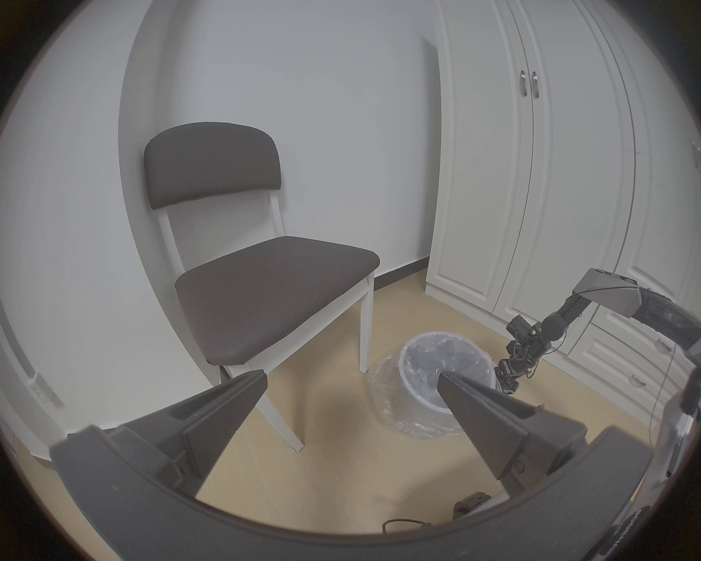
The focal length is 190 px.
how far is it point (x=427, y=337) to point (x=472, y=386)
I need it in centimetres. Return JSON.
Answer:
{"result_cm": 43.7}
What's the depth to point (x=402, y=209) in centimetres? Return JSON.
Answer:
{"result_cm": 100.7}
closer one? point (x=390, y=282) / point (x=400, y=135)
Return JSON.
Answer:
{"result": "point (x=400, y=135)"}
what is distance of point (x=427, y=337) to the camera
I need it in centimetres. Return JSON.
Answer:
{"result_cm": 46.0}
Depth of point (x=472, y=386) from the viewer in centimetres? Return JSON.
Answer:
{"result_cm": 6.3}
